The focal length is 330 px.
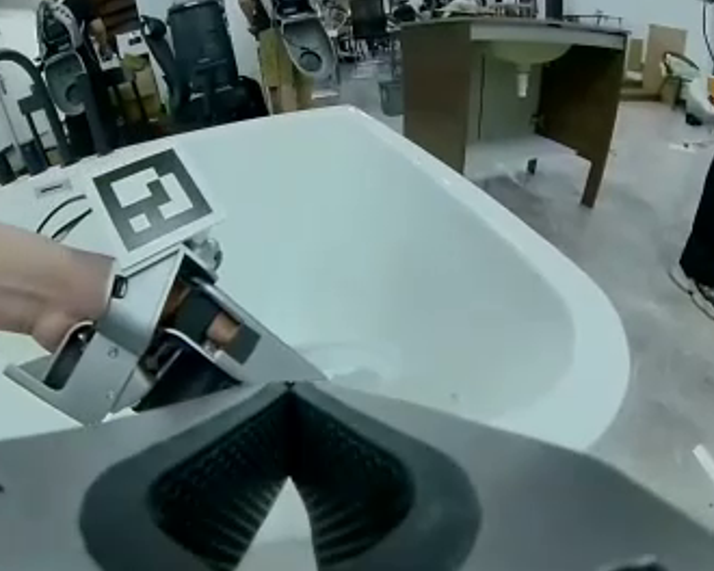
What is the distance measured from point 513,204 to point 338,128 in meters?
1.039

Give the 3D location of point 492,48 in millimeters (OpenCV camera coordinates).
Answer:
(447, -697, 826)

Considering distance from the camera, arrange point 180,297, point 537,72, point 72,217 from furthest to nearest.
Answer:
1. point 537,72
2. point 72,217
3. point 180,297

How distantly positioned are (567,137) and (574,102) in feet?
0.503

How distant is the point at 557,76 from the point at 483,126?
40.2cm

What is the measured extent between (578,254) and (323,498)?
4.192 ft

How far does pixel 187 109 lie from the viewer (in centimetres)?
179.9

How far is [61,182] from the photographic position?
51.9 cm

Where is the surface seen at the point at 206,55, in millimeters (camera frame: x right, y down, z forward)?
(-1352, -2120, 2331)

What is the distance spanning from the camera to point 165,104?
2413 mm

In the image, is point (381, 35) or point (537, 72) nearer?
point (537, 72)

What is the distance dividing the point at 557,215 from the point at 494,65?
0.653 meters

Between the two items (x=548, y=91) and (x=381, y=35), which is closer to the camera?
(x=548, y=91)

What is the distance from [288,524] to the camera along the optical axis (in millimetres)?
330

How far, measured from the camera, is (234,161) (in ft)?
1.978

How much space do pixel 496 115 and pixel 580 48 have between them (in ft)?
1.468

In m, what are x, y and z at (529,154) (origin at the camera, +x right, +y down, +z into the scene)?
(0.741, -0.518, 1.260)

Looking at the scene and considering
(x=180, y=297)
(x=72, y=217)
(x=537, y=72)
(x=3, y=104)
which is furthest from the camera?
(x=3, y=104)

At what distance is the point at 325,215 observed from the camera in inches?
24.90

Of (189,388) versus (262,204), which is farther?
(262,204)

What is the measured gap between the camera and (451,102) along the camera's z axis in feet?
3.027

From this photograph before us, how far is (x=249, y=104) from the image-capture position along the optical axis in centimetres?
230.5

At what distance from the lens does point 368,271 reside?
49.5 centimetres
